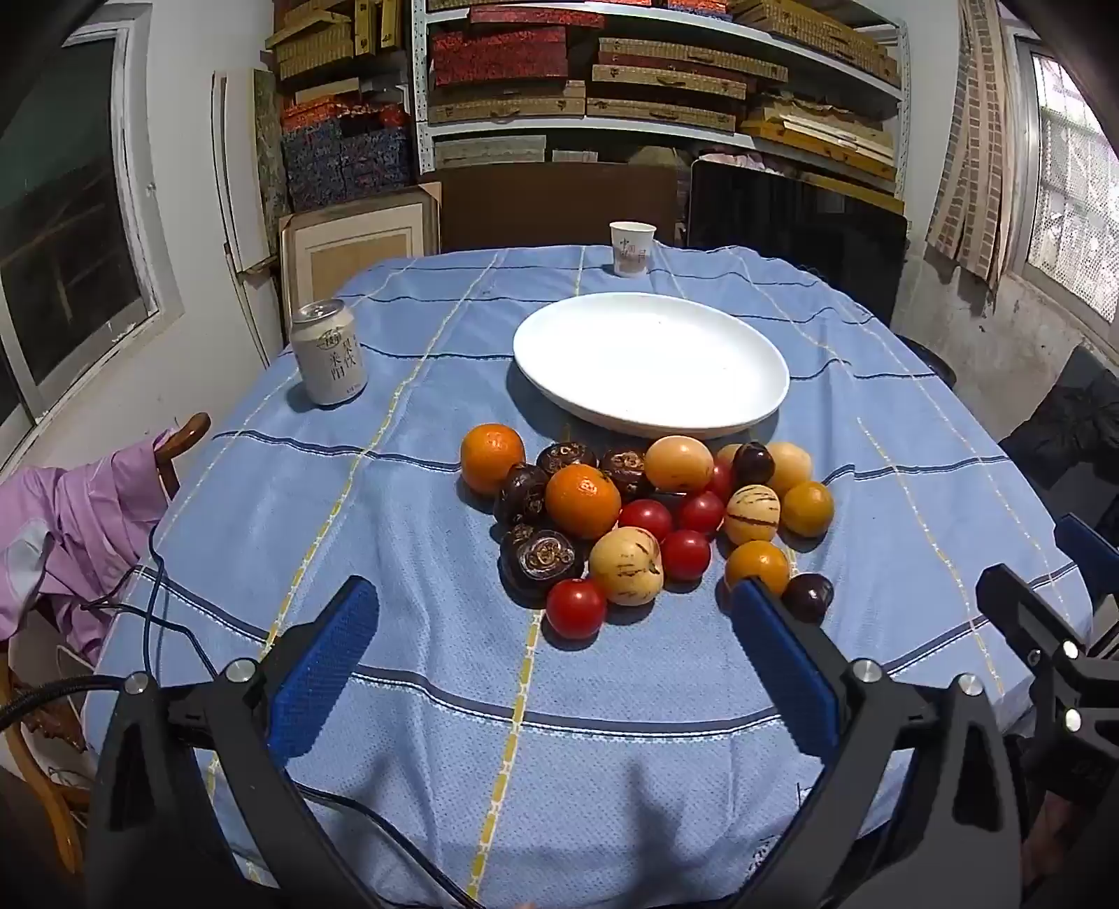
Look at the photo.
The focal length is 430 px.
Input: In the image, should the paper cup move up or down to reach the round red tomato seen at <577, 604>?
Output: down
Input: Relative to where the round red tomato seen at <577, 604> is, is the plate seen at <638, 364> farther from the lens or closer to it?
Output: farther
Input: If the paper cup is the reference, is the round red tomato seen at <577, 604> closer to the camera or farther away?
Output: closer
